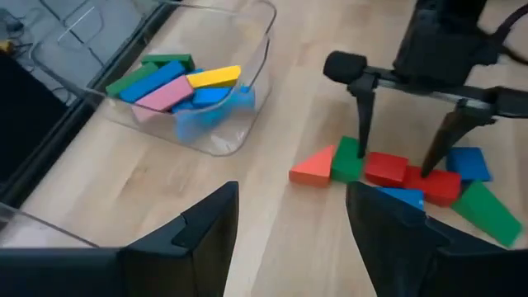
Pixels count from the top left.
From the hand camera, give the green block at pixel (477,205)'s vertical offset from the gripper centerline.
0.079 m down
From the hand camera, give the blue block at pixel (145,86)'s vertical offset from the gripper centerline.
0.017 m up
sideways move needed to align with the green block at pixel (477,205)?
0.190 m right
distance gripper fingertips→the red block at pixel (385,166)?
0.205 m
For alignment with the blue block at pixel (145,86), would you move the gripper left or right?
Left
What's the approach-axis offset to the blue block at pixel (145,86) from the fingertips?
0.262 m
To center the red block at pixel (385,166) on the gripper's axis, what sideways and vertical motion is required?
0.115 m right; 0.054 m down
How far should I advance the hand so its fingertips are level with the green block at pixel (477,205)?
0.123 m
